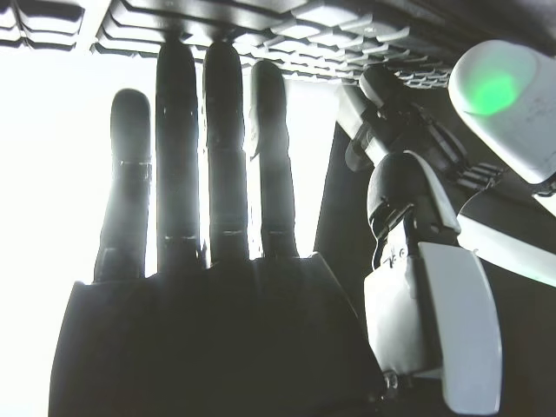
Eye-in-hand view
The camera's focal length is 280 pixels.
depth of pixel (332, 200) 0.521 m
